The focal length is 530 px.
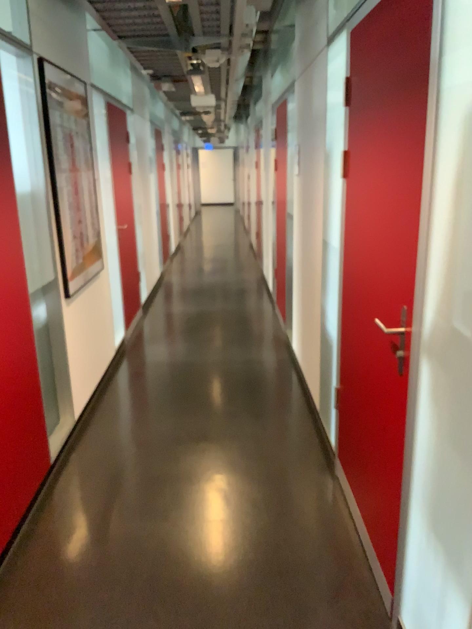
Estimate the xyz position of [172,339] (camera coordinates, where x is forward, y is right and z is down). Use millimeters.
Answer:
(4992, -592, 297)

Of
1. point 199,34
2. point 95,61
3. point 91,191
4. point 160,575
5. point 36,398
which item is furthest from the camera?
point 95,61

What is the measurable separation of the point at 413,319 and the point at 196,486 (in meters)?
1.59

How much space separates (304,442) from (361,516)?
0.84 m

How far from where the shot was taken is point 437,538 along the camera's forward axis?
1419 millimetres

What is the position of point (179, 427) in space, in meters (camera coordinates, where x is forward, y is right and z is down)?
(3.30, -0.35, 0.75)

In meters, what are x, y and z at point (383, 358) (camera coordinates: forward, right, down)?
(1.89, 0.53, 0.18)

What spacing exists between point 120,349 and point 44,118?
2.41m

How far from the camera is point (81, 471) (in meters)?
2.83

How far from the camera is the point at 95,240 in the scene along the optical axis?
384 centimetres

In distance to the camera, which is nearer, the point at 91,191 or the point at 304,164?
the point at 304,164

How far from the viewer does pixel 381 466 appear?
198cm

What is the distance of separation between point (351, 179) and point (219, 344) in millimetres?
2768

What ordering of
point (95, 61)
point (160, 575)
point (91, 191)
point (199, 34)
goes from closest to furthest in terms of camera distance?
point (160, 575) → point (199, 34) → point (91, 191) → point (95, 61)

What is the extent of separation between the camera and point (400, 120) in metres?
1.61

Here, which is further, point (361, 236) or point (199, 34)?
point (199, 34)

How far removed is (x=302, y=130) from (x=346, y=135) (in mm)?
1113

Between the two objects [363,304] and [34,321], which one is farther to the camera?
[34,321]

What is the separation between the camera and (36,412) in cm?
250

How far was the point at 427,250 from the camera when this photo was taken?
56.7 inches

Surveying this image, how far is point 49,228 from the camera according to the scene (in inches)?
112

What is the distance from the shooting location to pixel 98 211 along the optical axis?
3.91 metres

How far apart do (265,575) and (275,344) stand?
2795 millimetres
